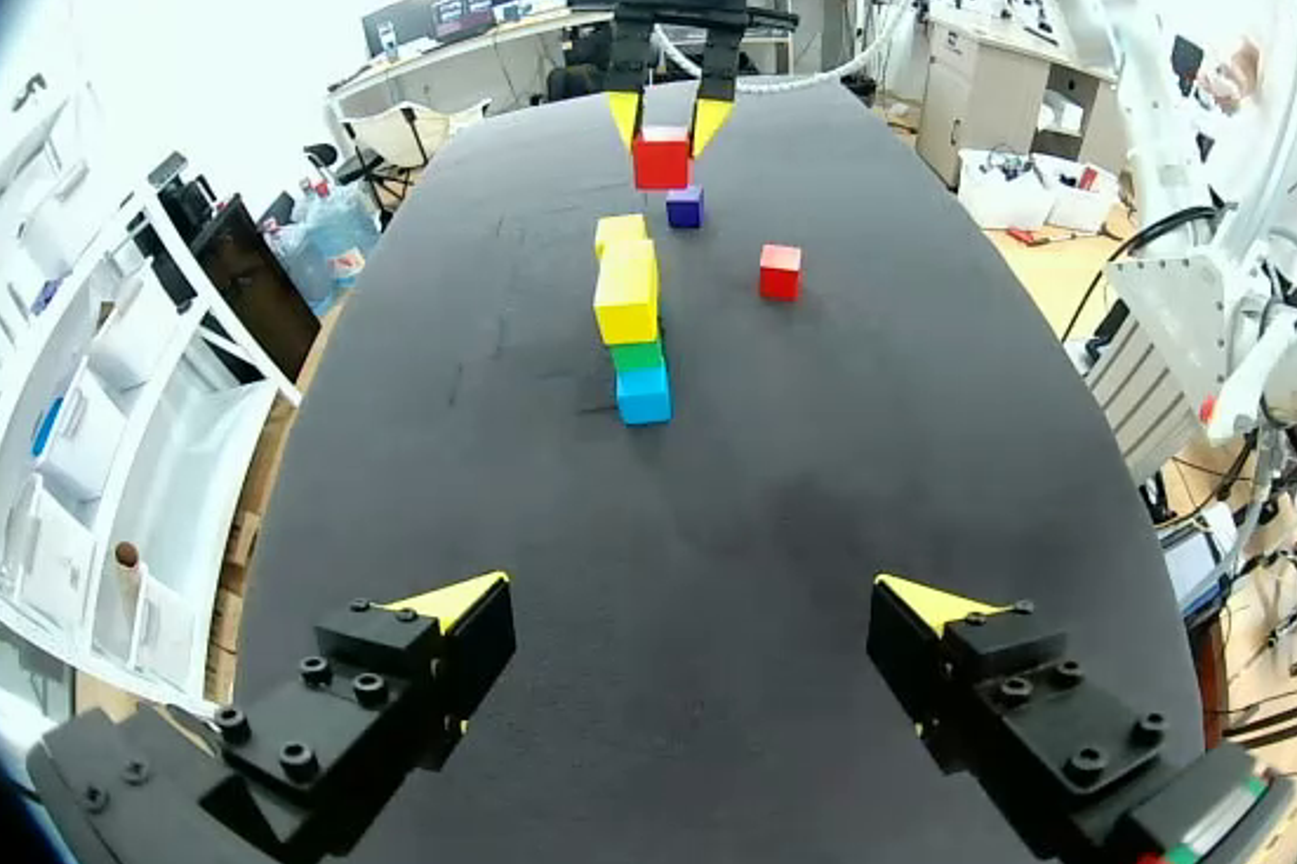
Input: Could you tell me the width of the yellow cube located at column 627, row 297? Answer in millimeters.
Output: My estimate is 34 millimeters.
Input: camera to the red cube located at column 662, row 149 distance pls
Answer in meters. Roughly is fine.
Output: The depth is 0.25 meters.
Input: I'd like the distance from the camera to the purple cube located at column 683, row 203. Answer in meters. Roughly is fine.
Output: It's 0.43 meters away.
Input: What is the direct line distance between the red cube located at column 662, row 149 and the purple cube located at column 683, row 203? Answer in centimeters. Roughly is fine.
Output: The distance is about 18 centimeters.
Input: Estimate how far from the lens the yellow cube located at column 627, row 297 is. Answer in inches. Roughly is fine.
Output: Depth: 10 inches.
